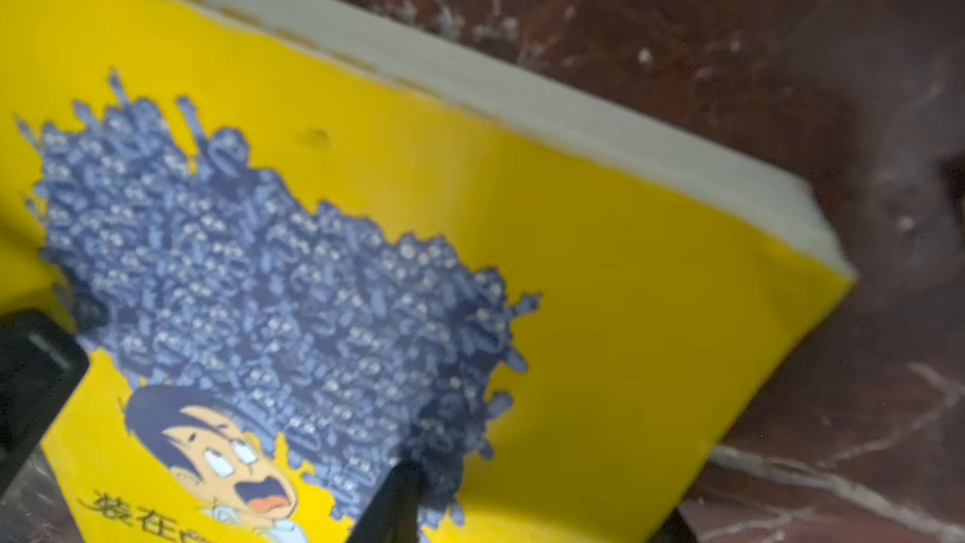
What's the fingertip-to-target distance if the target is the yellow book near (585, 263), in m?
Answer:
0.056
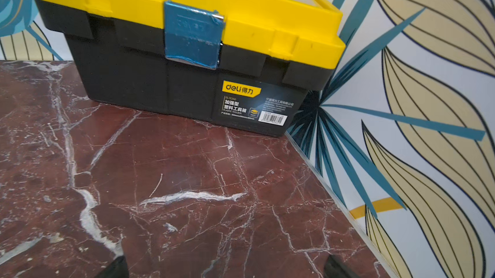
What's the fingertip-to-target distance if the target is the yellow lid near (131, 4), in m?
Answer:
0.252
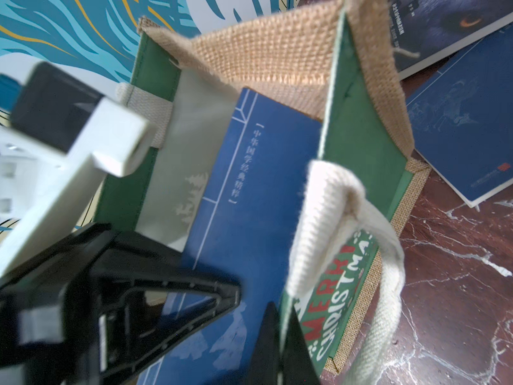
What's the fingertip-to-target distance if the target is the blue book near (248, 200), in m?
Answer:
0.059
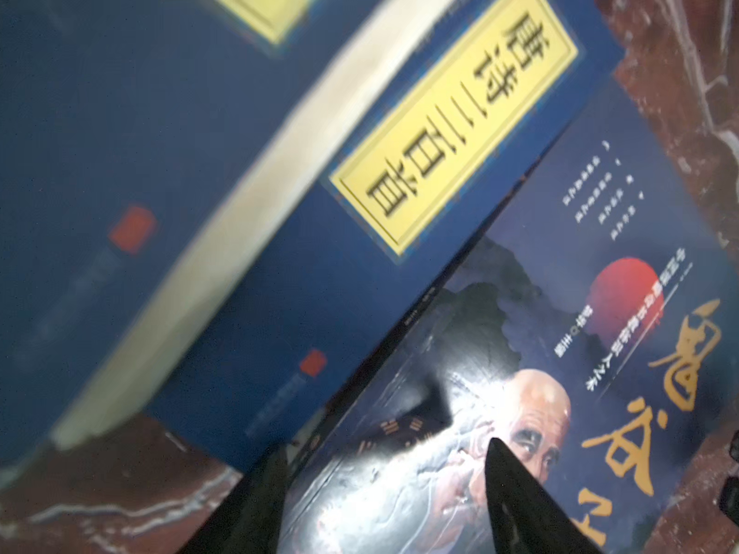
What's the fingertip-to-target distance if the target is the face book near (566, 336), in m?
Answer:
0.075
